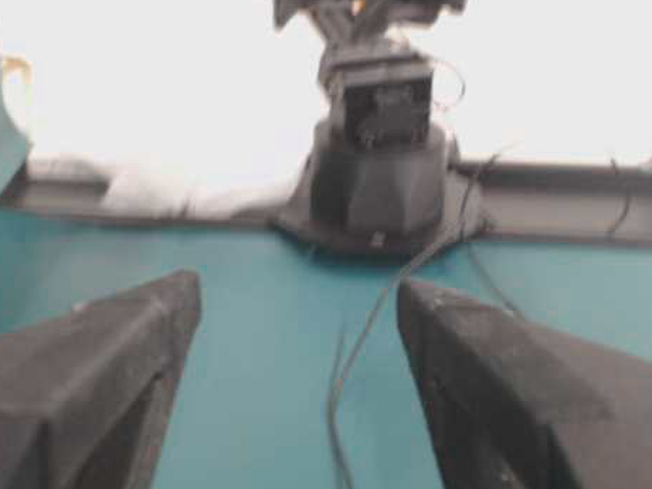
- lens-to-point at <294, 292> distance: 0.700 m.
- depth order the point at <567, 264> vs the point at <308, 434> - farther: The point at <567, 264>.
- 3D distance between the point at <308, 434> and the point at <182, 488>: 0.087 m.
